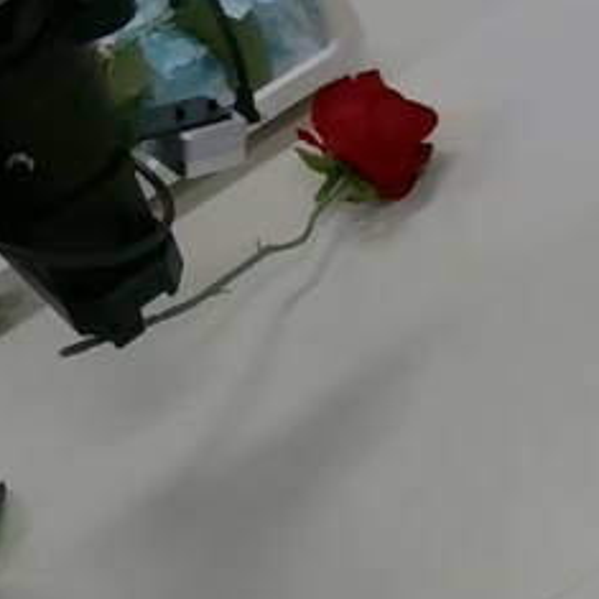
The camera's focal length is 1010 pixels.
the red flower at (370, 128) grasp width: 2.3 in.
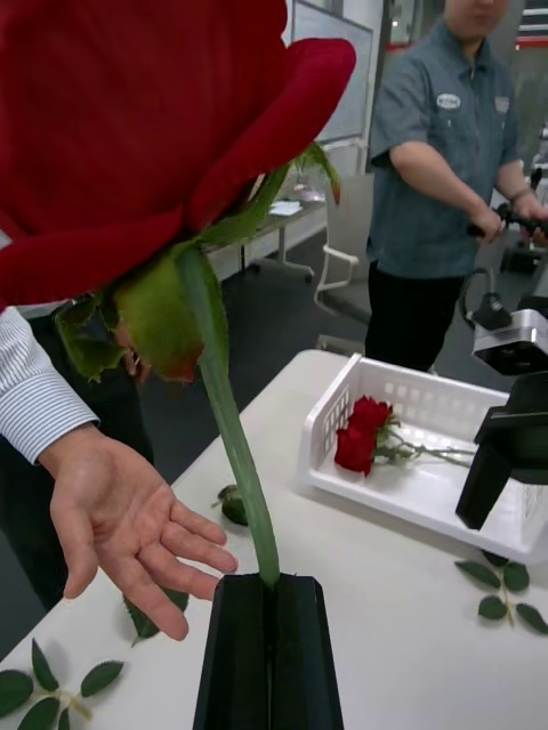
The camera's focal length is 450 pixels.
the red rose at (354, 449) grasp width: 2.3 in.
